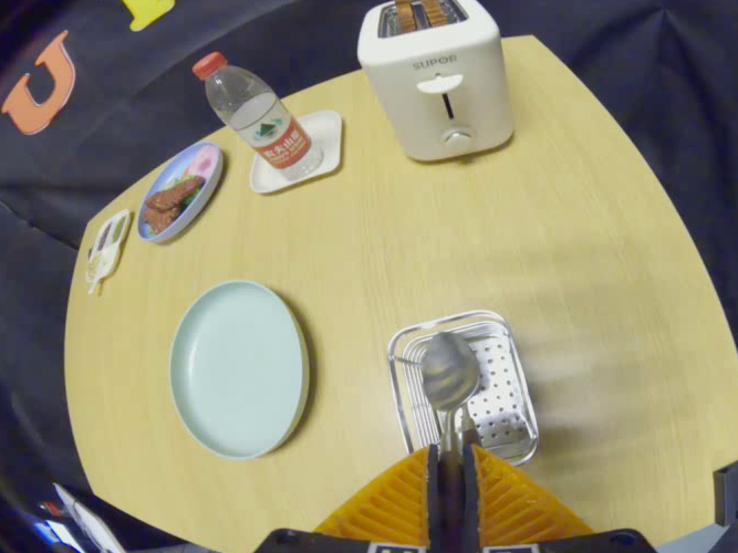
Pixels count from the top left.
1. At what distance from the camera does the point at (238, 393) appear? Roughly is fine.
about 353 millimeters
2. Estimate how far from the lens the pale green plate is. Roughly is fine. Not visible? Then just say 'none'.
about 363 millimeters
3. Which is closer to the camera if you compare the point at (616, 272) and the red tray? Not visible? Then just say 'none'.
none
4. How far from the camera would you say the white toaster is? Roughly is fine. Not visible? Then just say 'none'.
about 247 millimeters
